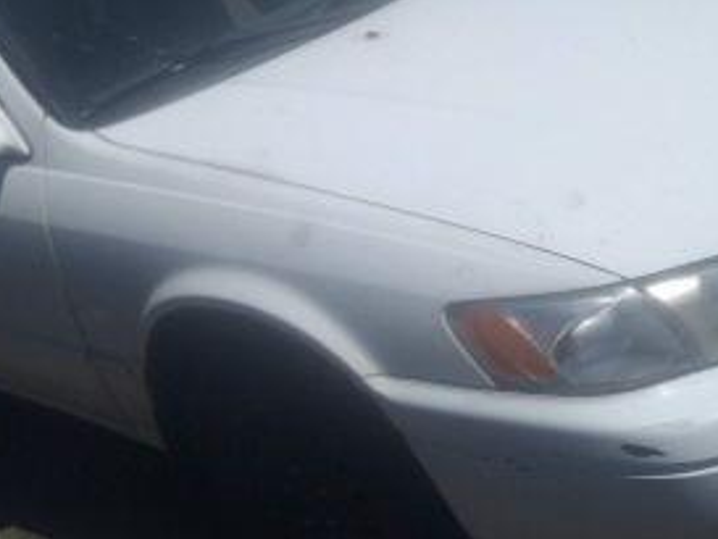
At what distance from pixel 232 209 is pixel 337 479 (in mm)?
561

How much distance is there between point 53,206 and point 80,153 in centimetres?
13

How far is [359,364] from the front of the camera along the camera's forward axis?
2195mm

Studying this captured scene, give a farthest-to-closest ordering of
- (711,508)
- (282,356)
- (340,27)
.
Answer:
1. (340,27)
2. (282,356)
3. (711,508)

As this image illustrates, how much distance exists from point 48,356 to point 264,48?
33.9 inches

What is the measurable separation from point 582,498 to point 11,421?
2.44 m

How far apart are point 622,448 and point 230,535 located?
140 cm

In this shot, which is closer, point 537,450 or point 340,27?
point 537,450

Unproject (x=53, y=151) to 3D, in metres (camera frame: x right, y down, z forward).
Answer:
(-0.64, -0.25, 2.68)

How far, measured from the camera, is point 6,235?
111 inches

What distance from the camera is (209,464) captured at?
272cm

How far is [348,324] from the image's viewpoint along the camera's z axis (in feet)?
7.20

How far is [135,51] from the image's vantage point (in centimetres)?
286

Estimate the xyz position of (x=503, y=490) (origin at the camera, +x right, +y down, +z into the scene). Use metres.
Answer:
(0.24, 0.36, 2.10)

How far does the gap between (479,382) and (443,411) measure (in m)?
0.09

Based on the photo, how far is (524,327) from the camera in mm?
2010

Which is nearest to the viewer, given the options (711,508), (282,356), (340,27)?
(711,508)

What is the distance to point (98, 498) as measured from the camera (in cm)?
342

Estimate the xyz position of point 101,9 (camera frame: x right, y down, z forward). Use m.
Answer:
(-0.60, -0.61, 2.96)

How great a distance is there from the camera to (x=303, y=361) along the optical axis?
232 centimetres

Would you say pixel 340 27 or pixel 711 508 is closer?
pixel 711 508

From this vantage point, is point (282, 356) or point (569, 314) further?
point (282, 356)

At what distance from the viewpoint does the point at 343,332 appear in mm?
2205
